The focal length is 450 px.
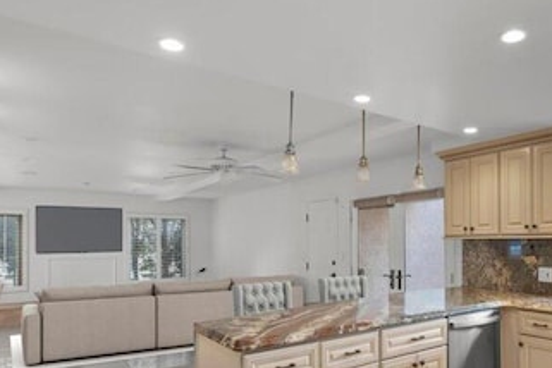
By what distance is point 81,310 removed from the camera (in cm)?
542

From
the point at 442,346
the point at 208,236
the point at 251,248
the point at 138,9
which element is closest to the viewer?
the point at 138,9

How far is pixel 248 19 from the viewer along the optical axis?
222 cm

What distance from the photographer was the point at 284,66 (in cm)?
270

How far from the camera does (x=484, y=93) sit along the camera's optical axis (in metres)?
2.85

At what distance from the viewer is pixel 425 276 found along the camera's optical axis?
494 cm

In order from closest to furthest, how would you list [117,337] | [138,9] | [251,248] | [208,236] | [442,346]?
[138,9] → [442,346] → [117,337] → [251,248] → [208,236]

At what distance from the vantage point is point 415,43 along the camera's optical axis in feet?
7.48

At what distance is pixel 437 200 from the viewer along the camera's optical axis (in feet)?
16.1

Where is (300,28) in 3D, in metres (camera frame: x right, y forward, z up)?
(0.14, 2.25, 0.72)

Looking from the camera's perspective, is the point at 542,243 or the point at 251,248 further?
the point at 251,248

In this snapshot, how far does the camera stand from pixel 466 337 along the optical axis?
111 inches

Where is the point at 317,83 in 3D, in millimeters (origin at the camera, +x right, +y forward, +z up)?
(289, 2930, 616)

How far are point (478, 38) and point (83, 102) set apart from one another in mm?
3102

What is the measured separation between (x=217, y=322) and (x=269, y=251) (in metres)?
5.79

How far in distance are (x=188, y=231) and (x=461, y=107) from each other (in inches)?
341

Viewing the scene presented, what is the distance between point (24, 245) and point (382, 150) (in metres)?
7.57

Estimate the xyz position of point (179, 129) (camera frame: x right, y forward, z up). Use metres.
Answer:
(-0.88, 4.82, 0.49)

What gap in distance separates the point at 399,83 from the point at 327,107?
1.04 m

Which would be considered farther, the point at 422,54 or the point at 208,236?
the point at 208,236

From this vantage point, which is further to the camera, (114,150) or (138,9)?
(114,150)

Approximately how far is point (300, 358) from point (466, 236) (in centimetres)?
235

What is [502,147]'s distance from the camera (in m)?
3.66
